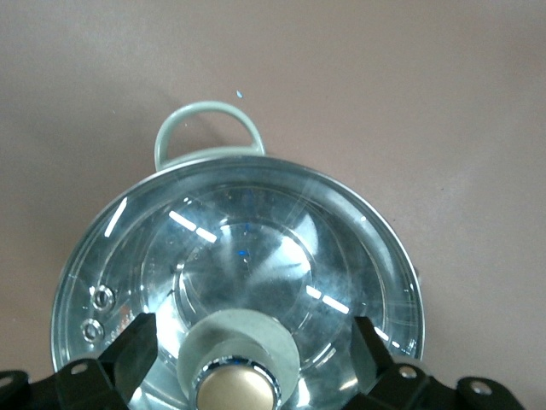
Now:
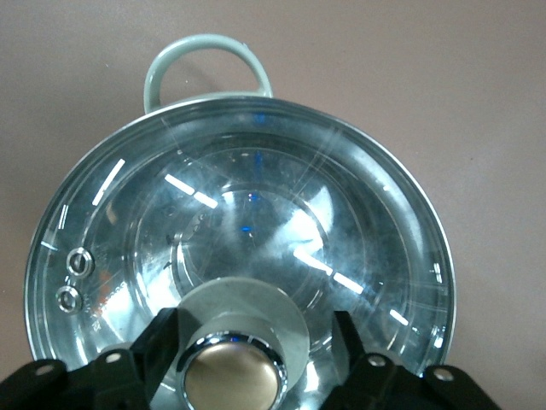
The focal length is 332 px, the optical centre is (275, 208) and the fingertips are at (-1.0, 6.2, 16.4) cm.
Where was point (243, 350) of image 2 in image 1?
[244, 372]
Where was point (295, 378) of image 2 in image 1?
[288, 394]
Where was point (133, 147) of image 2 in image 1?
[146, 197]
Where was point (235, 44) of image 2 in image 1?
[232, 109]
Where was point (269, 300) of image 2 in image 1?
[264, 327]
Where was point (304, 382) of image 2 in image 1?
[297, 397]
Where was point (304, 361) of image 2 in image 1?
[295, 379]
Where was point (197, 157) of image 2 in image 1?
[197, 196]
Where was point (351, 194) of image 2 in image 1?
[334, 227]
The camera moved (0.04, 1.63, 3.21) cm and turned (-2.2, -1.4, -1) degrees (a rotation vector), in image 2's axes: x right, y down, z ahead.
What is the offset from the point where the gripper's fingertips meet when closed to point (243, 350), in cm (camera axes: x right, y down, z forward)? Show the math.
In image 1: (244, 372)
Lens distortion: small
Without the rotation = (244, 372) rotated by (2.2, 1.4, 1) degrees = (250, 356)
Disparity in x = 250 - 243 = 7 px, too small to triangulate
Estimated depth ~ 12.8 cm
Right of the camera = (x - centre x) * depth / focal length = (243 - 275) * 12.8 / 332 = -1.2 cm
Down from the camera = (y - centre y) * depth / focal length = (350 - 208) * 12.8 / 332 = 5.5 cm
From the fingertips = (right, down, depth) - fingertips = (-1.2, 5.5, 12.8) - (-1.0, 6.2, 16.4) = (-0.2, -0.7, -3.6) cm
Is that point where the fingertips would close? maybe
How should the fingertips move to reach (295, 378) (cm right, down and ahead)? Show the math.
In image 1: (288, 394)
Lens distortion: small
Without the rotation = (288, 394) rotated by (2.2, 1.4, 1) degrees = (293, 378)
Disparity in x = 293 - 295 = -2 px, too small to triangulate
Estimated depth ~ 16.0 cm
Right of the camera = (x - centre x) * depth / focal length = (295 - 275) * 16.0 / 332 = 1.0 cm
Down from the camera = (y - centre y) * depth / focal length = (378 - 208) * 16.0 / 332 = 8.2 cm
From the fingertips = (right, down, depth) - fingertips = (1.0, 8.2, 16.0) - (-1.0, 6.2, 16.4) = (2.0, 2.0, -0.4) cm
Is that point where the fingertips would close? no
